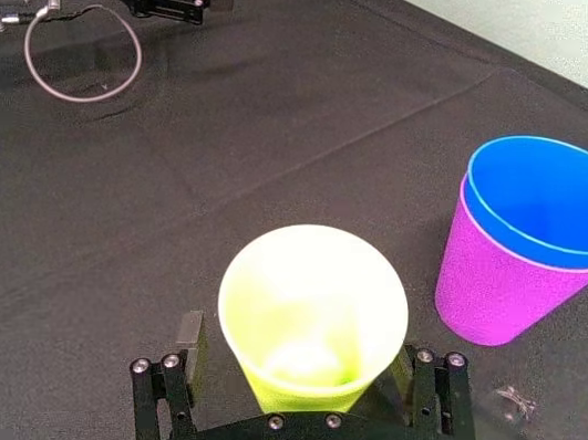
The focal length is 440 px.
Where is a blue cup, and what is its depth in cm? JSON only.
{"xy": [544, 198], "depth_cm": 20.0}
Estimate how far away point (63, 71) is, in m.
0.411
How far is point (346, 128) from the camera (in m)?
0.345
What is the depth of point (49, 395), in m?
0.205
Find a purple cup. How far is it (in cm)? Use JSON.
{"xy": [494, 286], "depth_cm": 17.8}
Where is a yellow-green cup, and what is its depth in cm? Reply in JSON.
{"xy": [312, 314], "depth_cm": 18.5}
